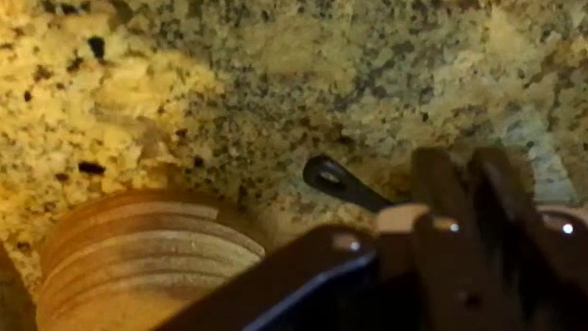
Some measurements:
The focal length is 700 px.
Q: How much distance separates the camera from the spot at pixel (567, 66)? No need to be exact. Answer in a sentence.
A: Seen from the camera, the spot at pixel (567, 66) lies at a depth of 47 cm.
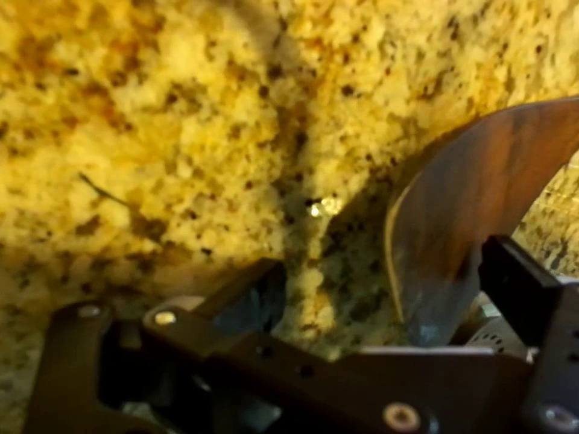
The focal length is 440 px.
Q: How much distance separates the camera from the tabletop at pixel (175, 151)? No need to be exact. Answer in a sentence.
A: Seen from the camera, the tabletop at pixel (175, 151) lies at a depth of 12 cm.
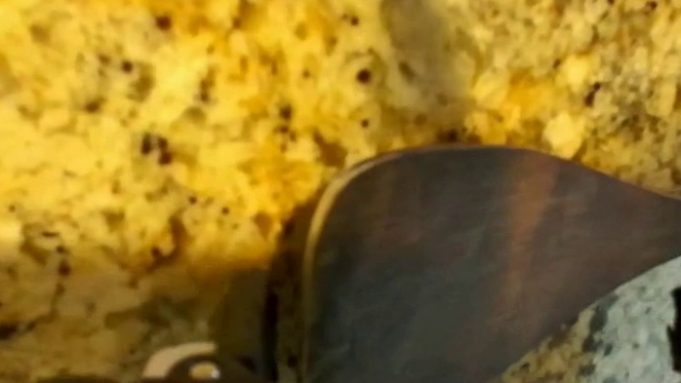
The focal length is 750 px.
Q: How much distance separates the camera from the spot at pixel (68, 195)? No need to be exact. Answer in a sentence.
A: Seen from the camera, the spot at pixel (68, 195) lies at a depth of 14 cm.
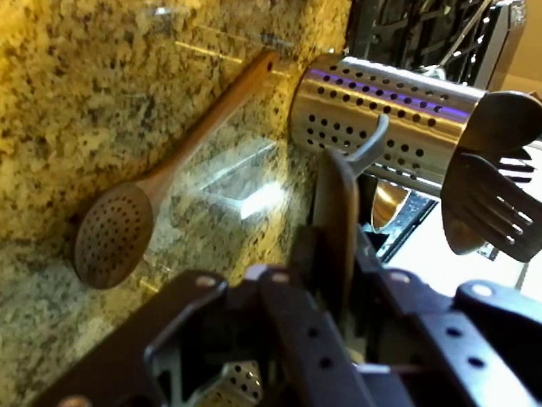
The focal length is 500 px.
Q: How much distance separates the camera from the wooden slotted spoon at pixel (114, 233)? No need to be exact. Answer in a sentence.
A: Seen from the camera, the wooden slotted spoon at pixel (114, 233) lies at a depth of 37 cm.
